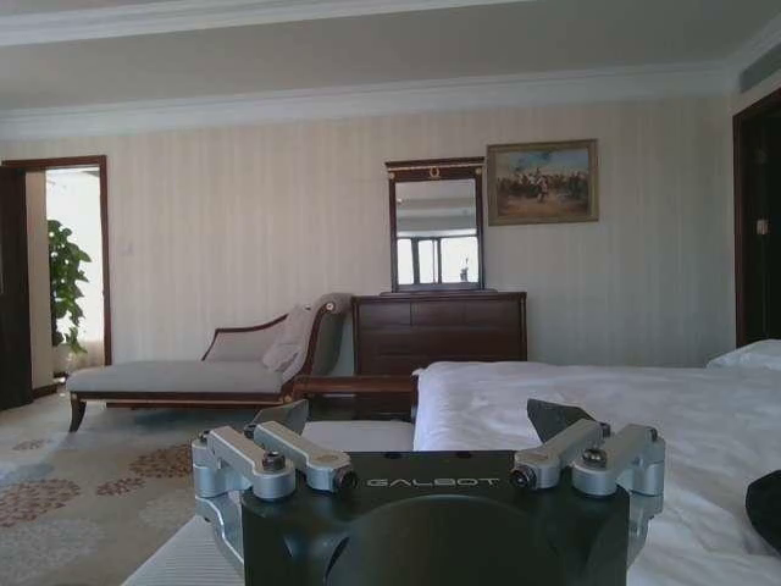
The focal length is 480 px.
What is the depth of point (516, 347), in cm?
310.6
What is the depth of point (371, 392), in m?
1.701
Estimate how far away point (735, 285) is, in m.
3.371
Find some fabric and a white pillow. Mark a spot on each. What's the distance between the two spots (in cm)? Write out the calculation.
Fabric: at (177, 375), depth ≈ 314.8 cm
White pillow: at (288, 344), depth ≈ 321.4 cm
Difference across the image ≈ 74.4 cm
Depth difference = 321.4 - 314.8 = 6.6 cm
Total distance = √(difference across the image² + depth difference²) = √(74.4² + 6.6²) = 74.7 cm
